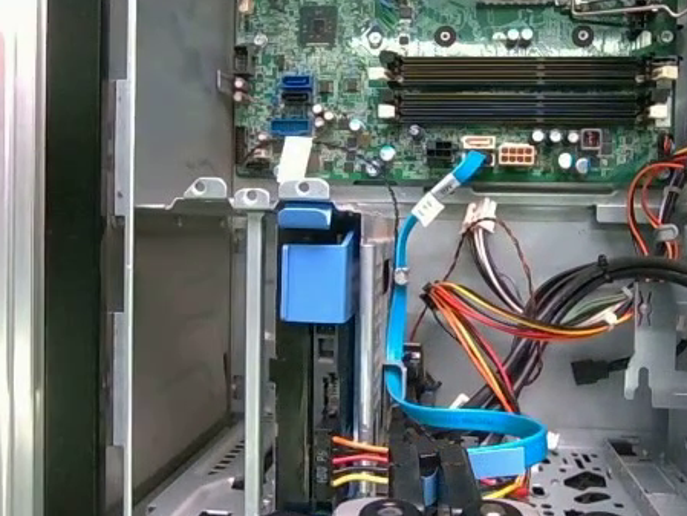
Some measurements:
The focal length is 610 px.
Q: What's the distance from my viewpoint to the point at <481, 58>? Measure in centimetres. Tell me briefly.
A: Approximately 32.5 centimeters.
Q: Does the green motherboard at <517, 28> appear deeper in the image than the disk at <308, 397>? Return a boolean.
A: true
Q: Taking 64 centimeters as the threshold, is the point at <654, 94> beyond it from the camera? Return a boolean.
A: false
